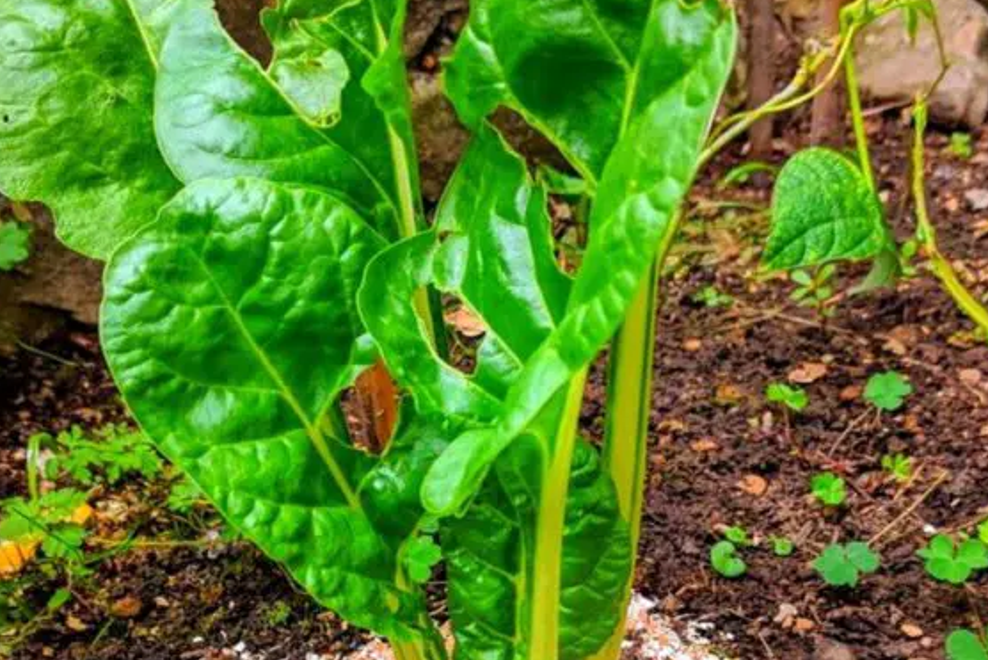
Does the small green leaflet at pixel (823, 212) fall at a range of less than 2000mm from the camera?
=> yes
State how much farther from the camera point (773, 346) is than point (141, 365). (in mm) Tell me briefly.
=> Relative to point (141, 365), point (773, 346) is further back by 500mm.
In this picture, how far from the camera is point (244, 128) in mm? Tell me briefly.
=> The scene depth at point (244, 128) is 539mm.
